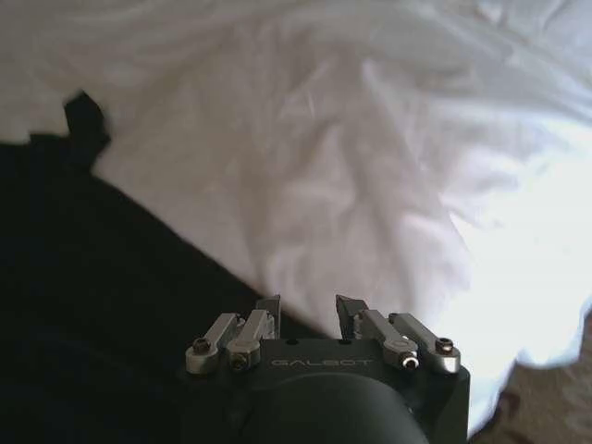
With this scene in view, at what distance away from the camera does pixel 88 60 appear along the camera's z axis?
62.0 centimetres

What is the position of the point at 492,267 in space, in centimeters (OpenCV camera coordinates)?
(16.5, 3.5, 29.7)

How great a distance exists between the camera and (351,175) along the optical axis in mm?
336

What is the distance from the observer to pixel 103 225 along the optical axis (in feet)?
1.305

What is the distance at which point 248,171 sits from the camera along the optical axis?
0.370 meters

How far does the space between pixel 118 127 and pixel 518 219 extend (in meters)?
0.478

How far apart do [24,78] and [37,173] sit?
0.312m

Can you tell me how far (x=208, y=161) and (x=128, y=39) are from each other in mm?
387

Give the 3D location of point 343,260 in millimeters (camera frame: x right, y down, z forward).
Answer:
(43, 29, 303)

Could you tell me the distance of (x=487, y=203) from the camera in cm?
31.0

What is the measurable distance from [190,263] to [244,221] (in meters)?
0.066

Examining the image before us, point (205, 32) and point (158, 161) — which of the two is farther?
point (205, 32)

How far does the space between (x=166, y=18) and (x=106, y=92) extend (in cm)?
17.8

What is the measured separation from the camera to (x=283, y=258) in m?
0.318

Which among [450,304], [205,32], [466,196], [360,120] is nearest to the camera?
[450,304]

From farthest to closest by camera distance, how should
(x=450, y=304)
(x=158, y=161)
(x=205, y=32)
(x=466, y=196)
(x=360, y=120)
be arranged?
(x=205, y=32) > (x=158, y=161) > (x=360, y=120) > (x=466, y=196) > (x=450, y=304)

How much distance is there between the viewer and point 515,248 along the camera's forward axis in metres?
0.304

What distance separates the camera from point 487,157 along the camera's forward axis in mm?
326

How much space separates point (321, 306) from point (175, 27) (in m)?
0.532

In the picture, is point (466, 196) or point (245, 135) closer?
point (466, 196)

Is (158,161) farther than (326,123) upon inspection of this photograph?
Yes

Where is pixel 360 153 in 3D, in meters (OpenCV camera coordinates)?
(0.065, -0.069, 0.345)

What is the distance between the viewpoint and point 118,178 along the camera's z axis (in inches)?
16.58
